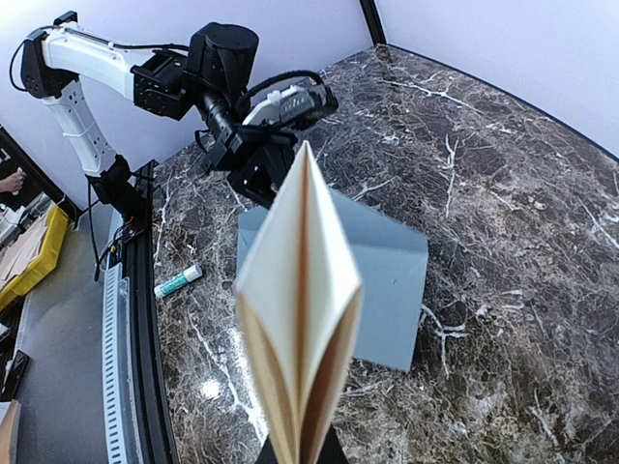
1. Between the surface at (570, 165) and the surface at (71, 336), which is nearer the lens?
The surface at (570, 165).
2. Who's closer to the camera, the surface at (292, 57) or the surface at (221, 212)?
The surface at (221, 212).
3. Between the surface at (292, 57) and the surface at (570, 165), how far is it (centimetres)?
70.3cm.
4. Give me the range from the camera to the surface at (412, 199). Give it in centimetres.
42.5cm.
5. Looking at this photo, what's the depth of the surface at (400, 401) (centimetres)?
27.8cm.
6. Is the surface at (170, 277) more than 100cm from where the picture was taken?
No.
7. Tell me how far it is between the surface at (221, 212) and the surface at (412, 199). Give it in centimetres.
31.6cm.
